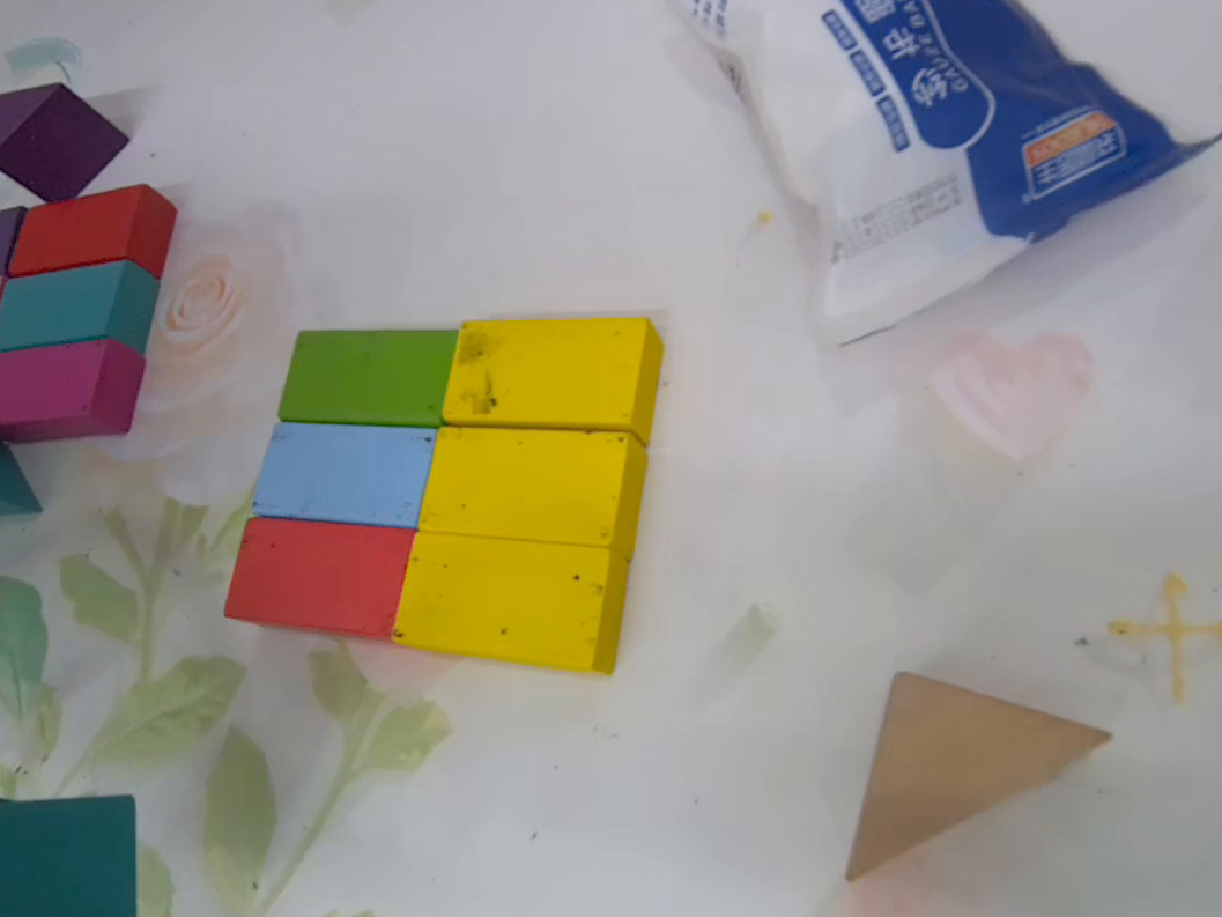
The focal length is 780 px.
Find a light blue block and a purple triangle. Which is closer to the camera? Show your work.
Light blue block: pixel (342, 474), depth: about 23.4 cm
Purple triangle: pixel (42, 140), depth: about 30.6 cm
Comparison: 23.4 < 30.6
Closer to the camera: light blue block
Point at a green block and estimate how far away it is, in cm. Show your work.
Position in the image: (368, 375)
Edge pixels: (368, 330), (368, 426)
Size in the image = 426 - 330 = 96 px
True size: about 3.0 cm
Depth = focal length * true size / size in the image = 780 * 3.0 / 96 = 24.4 cm
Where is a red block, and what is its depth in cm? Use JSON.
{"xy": [316, 572], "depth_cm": 22.8}
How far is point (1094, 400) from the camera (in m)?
0.192
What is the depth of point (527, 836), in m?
0.207
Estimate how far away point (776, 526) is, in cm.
20.7
